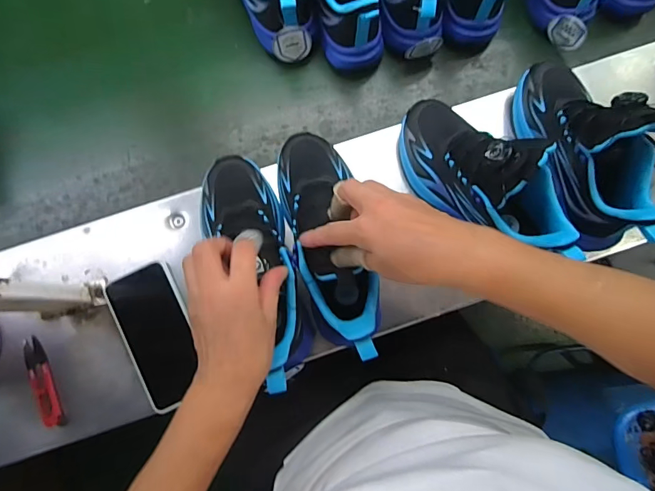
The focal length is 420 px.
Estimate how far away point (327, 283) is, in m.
0.41
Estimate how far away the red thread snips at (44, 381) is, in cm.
47.0
